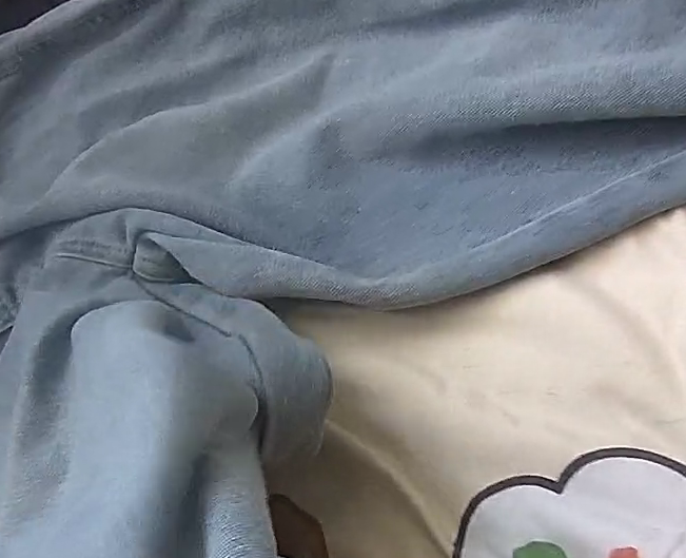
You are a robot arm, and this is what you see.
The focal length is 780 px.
(1) In terms of distance from the camera, does the surface at [675, 514] exceed the surface at [261, 95]? (yes/no)
Solution: no
(2) What distance is the surface at [474, 73] from the camera at? Tell me briefly.
Solution: About 13.6 inches from the camera.
(3) How far off is the surface at [524, 390] from whoever took this picture? Answer in a sentence.
Solution: The surface at [524, 390] sits about 12.1 inches away.
(4) Camera-to-surface at [297, 311] range? Answer in a sentence.
Solution: The camera is 14.2 inches from the surface at [297, 311].
